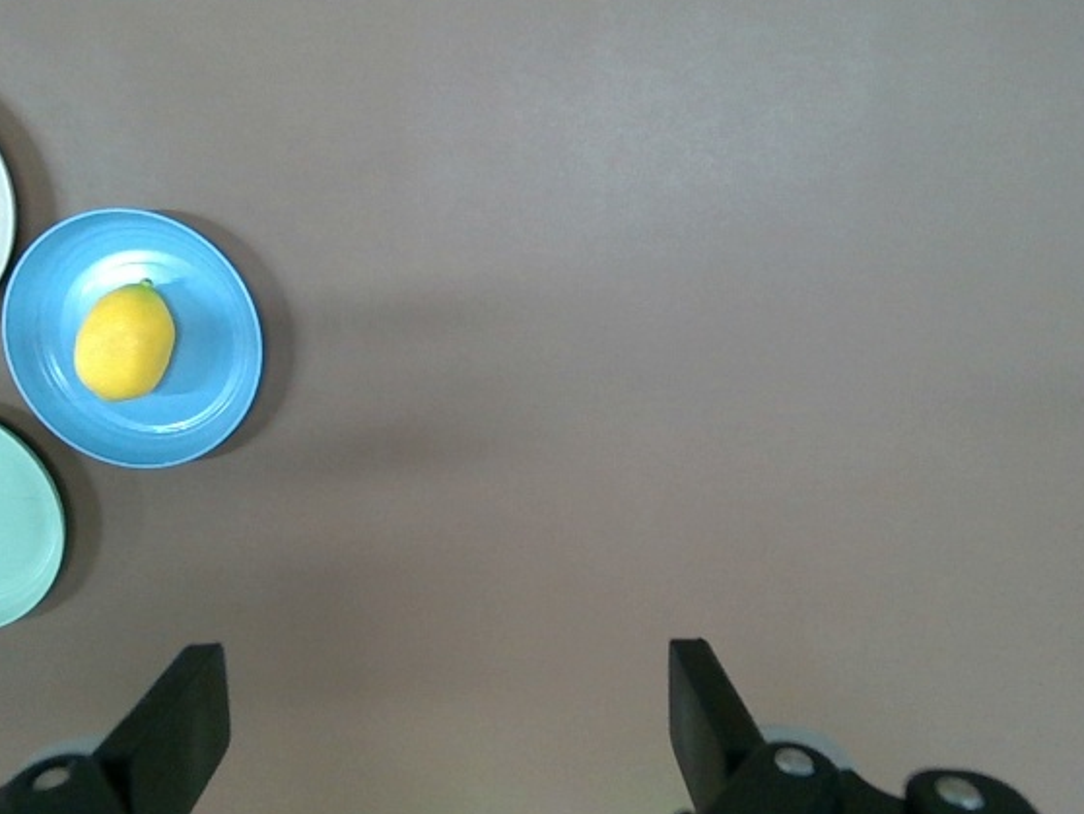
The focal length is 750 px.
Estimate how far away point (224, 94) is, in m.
0.557
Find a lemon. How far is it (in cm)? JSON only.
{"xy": [121, 354], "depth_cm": 52.4}
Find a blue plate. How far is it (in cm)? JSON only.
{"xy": [100, 249], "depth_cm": 57.4}
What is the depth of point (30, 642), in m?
0.655
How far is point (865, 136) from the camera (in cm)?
54.6
